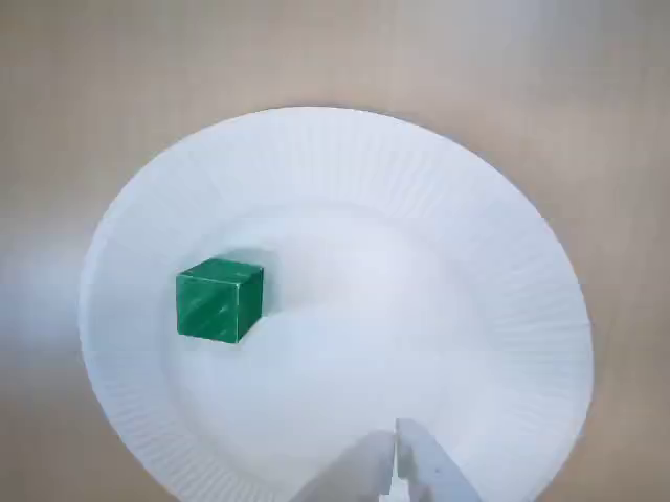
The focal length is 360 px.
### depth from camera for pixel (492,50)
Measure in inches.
Roughly 4.4 in from the viewpoint.

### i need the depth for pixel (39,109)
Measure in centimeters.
Depth: 13.4 cm.

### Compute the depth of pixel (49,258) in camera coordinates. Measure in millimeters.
I'd say 154 mm.

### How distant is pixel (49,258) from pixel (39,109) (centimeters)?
5.9 cm or so.

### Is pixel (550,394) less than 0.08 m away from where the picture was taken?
No

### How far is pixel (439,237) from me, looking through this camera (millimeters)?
127 mm.

